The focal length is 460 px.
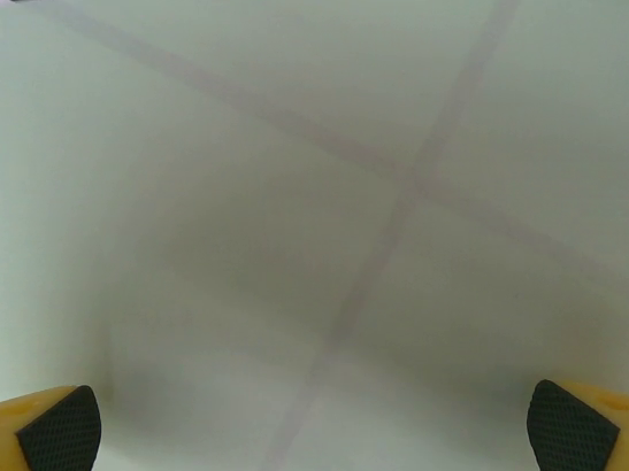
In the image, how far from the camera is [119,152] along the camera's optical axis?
0.305 ft

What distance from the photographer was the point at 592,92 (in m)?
0.089

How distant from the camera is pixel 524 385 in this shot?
98mm

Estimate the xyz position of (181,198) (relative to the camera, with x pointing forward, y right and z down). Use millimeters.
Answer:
(94, -28, -8)

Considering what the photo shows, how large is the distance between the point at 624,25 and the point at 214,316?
9.9 cm

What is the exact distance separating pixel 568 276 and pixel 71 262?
105 mm

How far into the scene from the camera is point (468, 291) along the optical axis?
0.095 metres

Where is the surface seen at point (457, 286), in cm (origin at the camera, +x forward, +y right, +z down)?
(9.5, 3.0, 1.1)

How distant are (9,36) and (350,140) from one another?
2.84 inches

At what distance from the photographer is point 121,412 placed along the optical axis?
0.102 meters

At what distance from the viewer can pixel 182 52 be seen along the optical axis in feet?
0.294

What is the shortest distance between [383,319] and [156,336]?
0.050 metres

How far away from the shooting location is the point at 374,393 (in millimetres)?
99

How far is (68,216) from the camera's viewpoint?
95 mm

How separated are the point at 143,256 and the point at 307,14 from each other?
0.060 m

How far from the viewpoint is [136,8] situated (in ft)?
0.290

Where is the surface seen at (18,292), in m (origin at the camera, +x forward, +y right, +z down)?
(0.098, -0.066, 0.013)

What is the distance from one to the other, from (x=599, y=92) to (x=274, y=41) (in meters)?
0.064
